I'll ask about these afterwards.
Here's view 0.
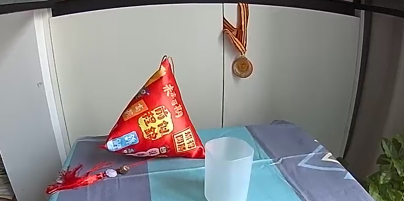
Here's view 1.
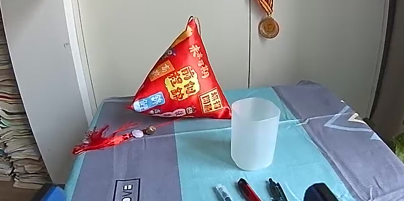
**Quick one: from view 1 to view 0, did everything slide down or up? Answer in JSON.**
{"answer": "down"}

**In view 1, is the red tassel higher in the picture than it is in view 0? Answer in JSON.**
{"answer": "yes"}

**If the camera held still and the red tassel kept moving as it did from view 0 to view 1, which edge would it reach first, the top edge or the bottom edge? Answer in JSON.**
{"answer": "the top edge"}

